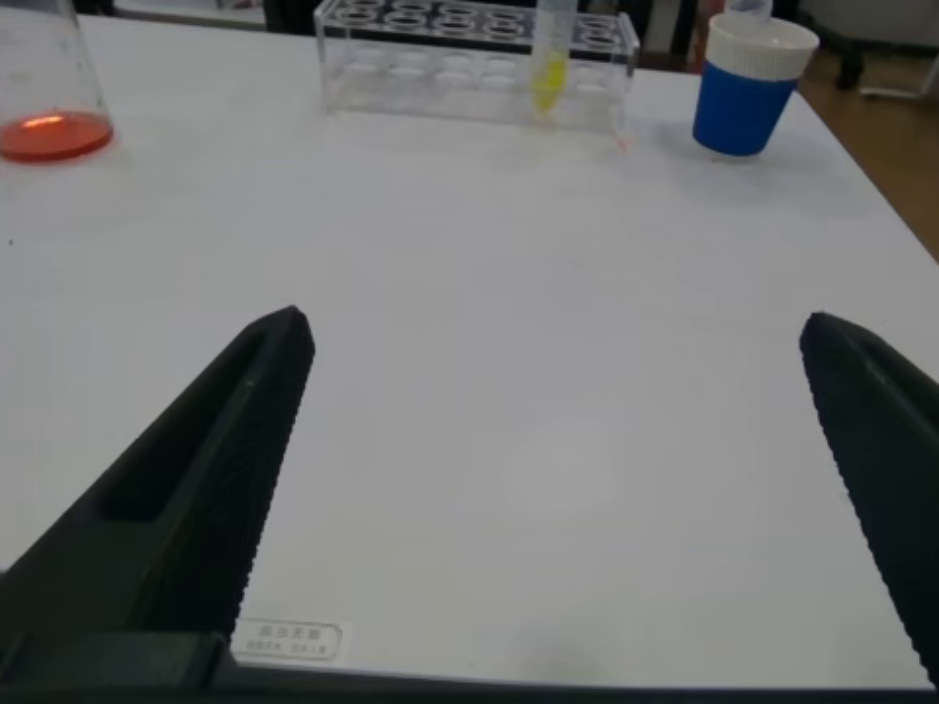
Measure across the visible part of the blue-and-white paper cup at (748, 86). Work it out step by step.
Actual span: about 6.4 cm
Endpoints: (703, 79), (792, 93)
Span in pixels = sqrt((792 - 703)^2 + (93 - 79)^2) = 90 px
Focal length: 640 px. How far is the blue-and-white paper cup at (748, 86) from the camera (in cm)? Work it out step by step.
Depth = focal length * actual span / span in pixels = 640 * 6.4 / 90 = 45.5 cm
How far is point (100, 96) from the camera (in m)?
0.422
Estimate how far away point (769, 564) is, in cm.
24.4
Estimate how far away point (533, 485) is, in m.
0.262
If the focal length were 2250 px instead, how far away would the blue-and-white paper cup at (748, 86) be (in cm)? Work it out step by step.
Depth = focal length * actual span / span in pixels = 2250 * 6.4 / 90 = 160.0 cm
